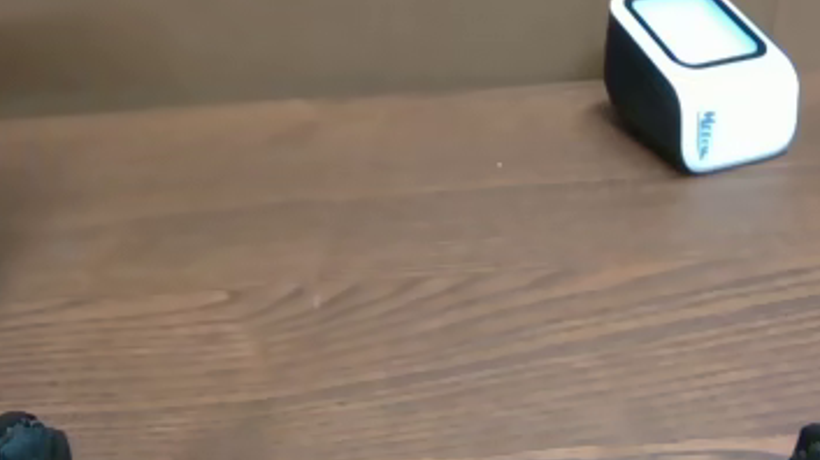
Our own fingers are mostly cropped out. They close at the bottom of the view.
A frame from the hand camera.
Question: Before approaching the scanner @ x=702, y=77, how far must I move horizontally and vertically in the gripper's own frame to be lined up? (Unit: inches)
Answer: 6.9 inches to the right and 2.8 inches down.

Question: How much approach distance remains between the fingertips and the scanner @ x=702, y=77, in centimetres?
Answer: ~37.7 centimetres.

